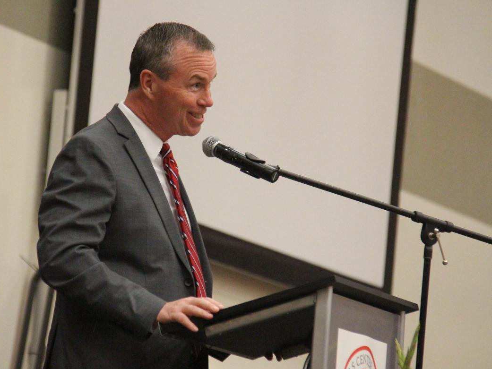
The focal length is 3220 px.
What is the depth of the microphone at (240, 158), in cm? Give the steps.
Edge pixels: (202, 141), (277, 179)
Real size across the view ≈ 18.5 cm
Size in pixels = √((277 − 202)² + (179 − 141)²) = 84 px
Depth = focal length × real size / size in pixels = 3220 × 18.5 / 84 = 709.2 cm
